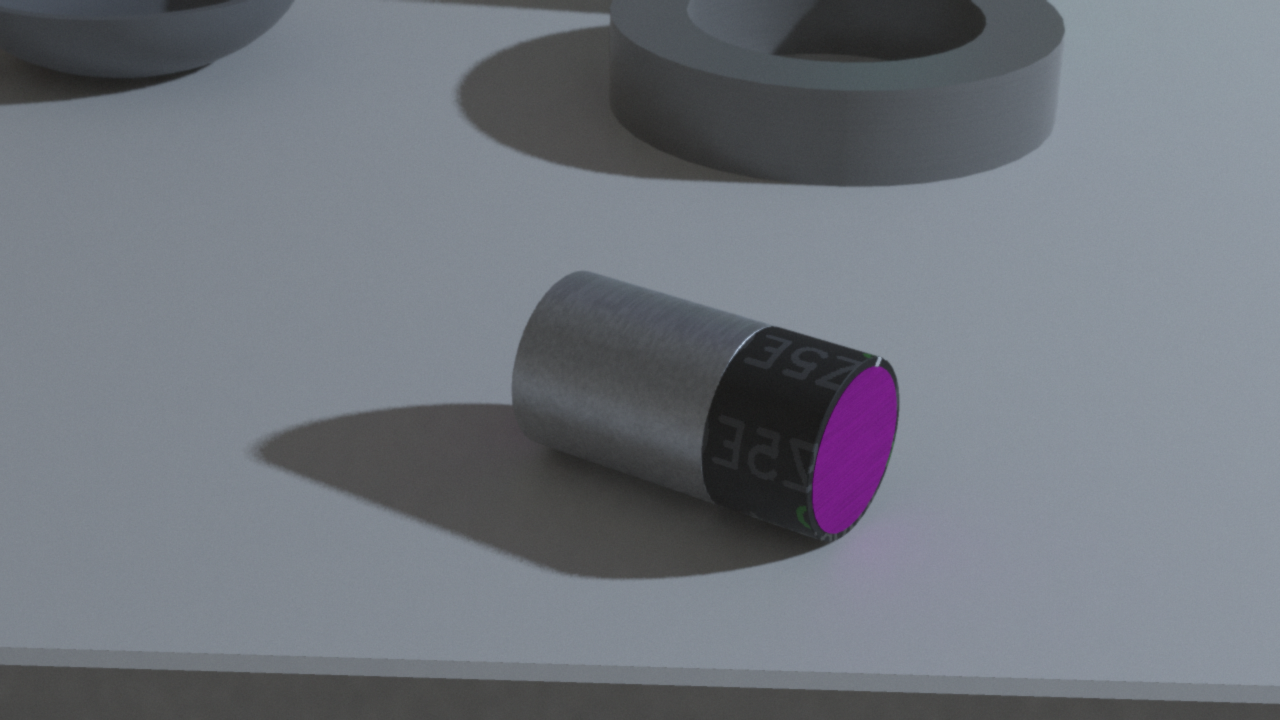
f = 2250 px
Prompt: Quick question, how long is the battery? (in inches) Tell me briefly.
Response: It comes to about 2.7 inches.

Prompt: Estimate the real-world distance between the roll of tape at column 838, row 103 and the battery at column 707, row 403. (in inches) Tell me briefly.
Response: Approximately 6.4 inches.

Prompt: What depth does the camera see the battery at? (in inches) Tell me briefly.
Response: It's 15.0 inches away.

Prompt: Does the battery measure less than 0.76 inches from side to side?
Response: No.

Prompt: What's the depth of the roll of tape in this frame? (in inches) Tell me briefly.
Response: Around 20.6 inches.

